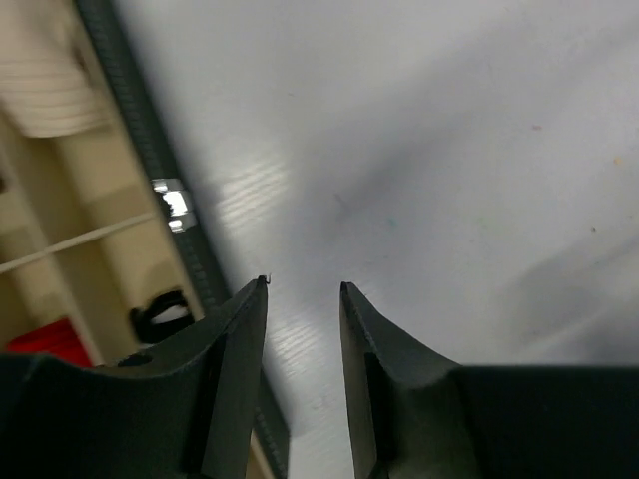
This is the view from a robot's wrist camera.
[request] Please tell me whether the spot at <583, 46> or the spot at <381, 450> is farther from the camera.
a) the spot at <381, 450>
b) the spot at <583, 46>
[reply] b
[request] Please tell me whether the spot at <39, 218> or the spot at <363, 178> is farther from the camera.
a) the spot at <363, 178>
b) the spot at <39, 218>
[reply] a
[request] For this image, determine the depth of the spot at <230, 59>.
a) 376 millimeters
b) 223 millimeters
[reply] b
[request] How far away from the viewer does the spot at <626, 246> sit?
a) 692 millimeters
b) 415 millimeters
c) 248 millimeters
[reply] c
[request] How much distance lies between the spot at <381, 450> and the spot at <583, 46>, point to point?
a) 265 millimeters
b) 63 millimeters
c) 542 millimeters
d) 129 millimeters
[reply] a
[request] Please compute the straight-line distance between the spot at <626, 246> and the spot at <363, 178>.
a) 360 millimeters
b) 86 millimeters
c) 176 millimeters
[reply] c
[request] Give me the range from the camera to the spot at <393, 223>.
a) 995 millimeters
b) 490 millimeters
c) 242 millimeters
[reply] c
